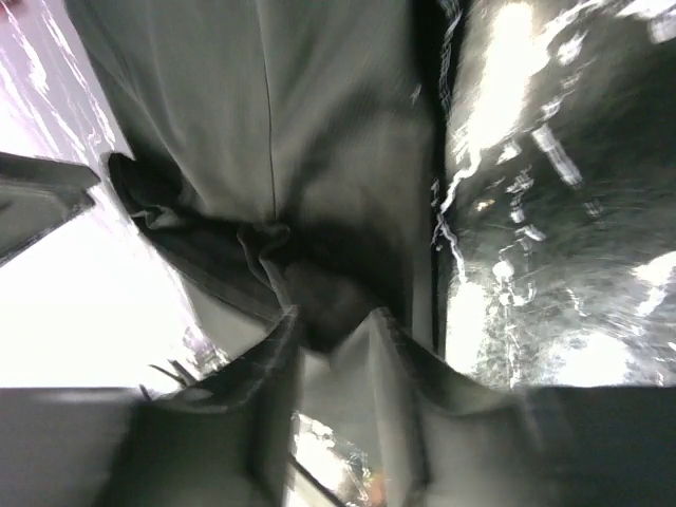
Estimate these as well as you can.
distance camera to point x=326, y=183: 171 millimetres
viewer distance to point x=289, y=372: 90 millimetres
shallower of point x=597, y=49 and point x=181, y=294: Point x=597, y=49
